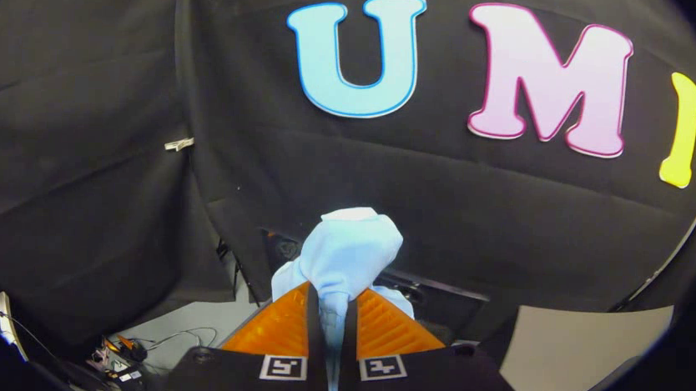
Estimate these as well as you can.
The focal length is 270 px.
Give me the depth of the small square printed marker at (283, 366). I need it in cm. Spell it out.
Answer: Seven centimetres
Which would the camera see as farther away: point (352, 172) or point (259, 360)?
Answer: Point (352, 172)
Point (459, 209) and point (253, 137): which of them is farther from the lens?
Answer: Point (253, 137)
